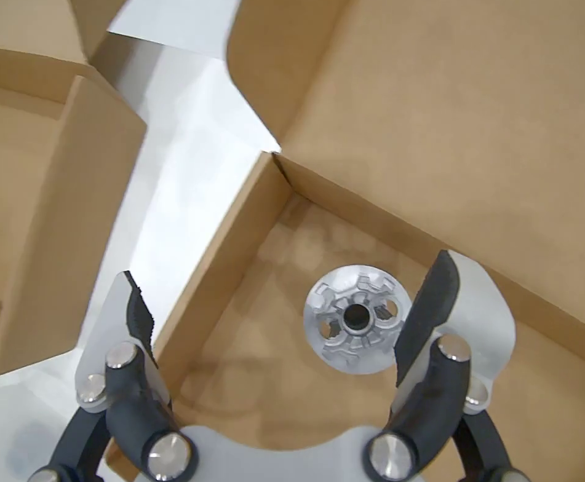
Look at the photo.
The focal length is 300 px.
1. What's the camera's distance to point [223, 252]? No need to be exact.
It's 6 in away.
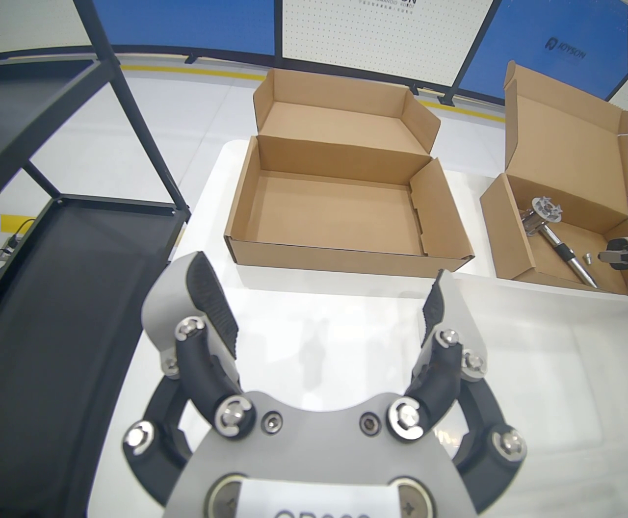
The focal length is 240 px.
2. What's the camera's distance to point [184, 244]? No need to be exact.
It's 13 in away.
